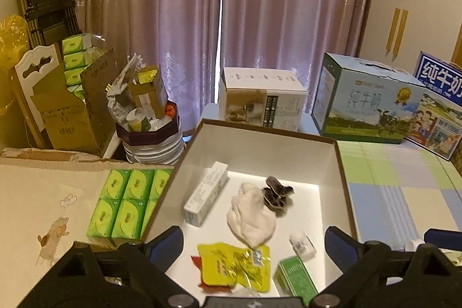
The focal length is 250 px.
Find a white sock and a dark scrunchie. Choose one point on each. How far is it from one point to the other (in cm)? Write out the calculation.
White sock: at (251, 217), depth ≈ 36.5 cm
Dark scrunchie: at (278, 194), depth ≈ 40.8 cm
Offset in the image plane ≈ 5.3 cm
Depth offset = 40.8 - 36.5 = 4.3 cm
Distance = √(offset in the image plane² + depth offset²) = √(5.3² + 4.3²) = 6.8 cm
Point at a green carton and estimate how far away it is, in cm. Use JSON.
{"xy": [296, 278], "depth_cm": 28.2}
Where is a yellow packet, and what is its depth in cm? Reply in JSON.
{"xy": [234, 266], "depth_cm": 32.5}
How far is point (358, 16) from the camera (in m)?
1.125
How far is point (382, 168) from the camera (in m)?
0.553
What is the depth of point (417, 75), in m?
0.555
